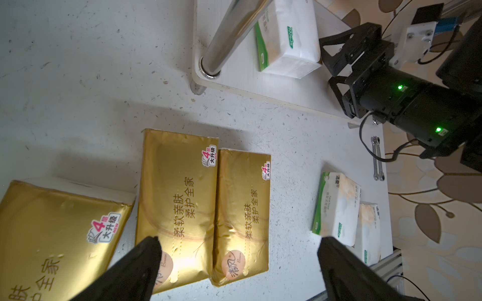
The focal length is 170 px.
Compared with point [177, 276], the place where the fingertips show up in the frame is higher.
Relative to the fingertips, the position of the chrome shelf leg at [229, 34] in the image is higher.
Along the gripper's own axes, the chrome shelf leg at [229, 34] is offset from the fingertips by 10mm left, 108mm up and 125mm forward.
